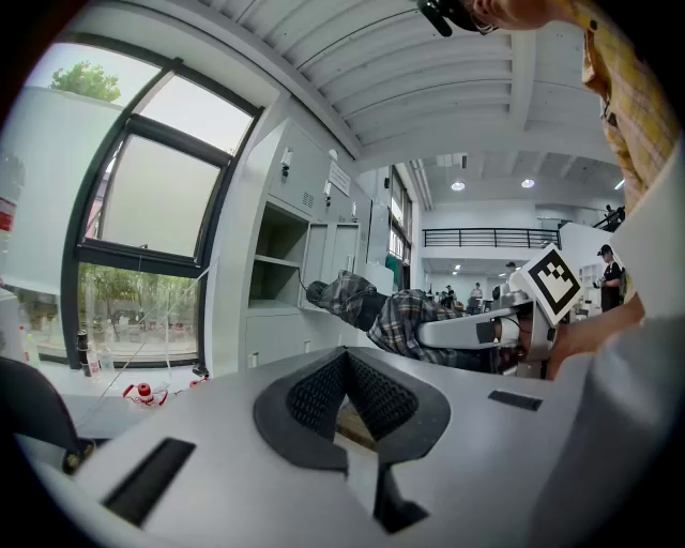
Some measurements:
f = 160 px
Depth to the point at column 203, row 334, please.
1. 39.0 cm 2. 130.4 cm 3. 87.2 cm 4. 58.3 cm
3
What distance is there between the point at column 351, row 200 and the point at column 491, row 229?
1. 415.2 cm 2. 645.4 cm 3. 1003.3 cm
2
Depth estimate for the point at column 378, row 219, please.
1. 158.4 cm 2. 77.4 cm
1
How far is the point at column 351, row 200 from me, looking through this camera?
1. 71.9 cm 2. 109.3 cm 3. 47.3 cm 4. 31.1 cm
2
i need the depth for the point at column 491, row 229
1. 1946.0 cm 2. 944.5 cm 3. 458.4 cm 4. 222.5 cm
3
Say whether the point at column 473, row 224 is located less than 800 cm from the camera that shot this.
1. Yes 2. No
1
